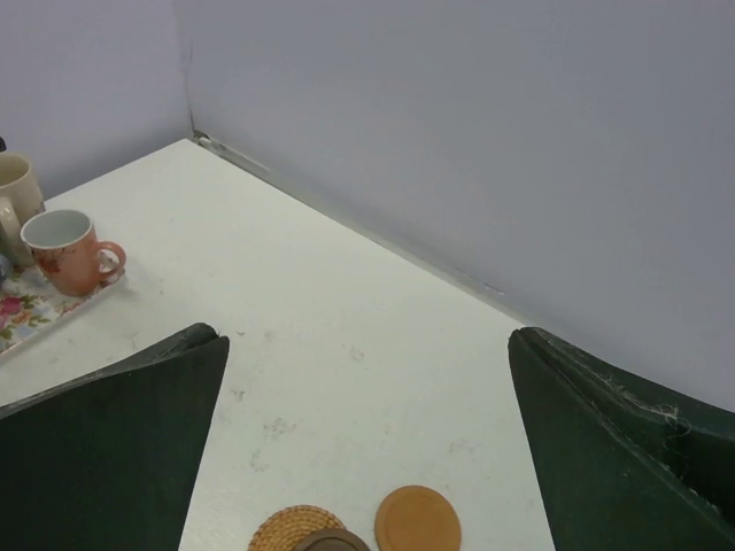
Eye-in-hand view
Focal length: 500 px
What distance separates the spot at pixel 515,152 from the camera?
633 millimeters.
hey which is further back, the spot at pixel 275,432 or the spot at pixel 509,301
The spot at pixel 509,301.
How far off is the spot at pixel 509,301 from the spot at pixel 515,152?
246 millimeters.
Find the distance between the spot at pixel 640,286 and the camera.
628 millimeters.
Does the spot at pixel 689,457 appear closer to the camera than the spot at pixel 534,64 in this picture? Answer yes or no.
Yes.
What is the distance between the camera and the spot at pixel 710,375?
636 millimeters.
